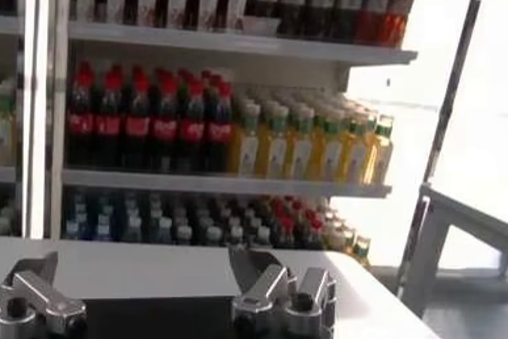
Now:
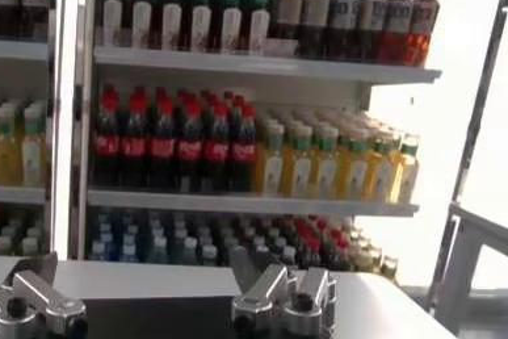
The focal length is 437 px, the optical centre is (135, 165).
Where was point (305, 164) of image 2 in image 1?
[280, 145]
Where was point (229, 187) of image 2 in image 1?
[205, 167]
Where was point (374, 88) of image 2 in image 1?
[352, 69]
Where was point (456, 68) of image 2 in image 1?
[431, 49]
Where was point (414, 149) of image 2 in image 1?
[388, 130]
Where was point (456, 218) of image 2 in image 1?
[426, 199]
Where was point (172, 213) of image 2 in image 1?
[148, 193]
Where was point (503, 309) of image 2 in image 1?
[469, 288]
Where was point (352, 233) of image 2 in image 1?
[327, 213]
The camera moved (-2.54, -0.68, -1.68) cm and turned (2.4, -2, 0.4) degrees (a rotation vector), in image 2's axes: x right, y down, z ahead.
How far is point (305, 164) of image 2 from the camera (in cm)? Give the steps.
Same point in image 1: (280, 145)
Lens distortion: small
With the camera's turn undone = (280, 145) rotated by (-2.4, 2, -0.4) degrees = (297, 162)
Disparity in x = 297 - 305 = -8 px, too small to triangulate
Depth ≈ 112.5 cm
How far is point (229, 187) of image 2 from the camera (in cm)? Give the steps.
Same point in image 1: (205, 167)
Lens distortion: small
With the camera's turn undone = (205, 167) rotated by (-2.4, 2, -0.4) degrees = (221, 185)
Disparity in x = 221 - 229 = -8 px, too small to triangulate
Depth ≈ 115.9 cm
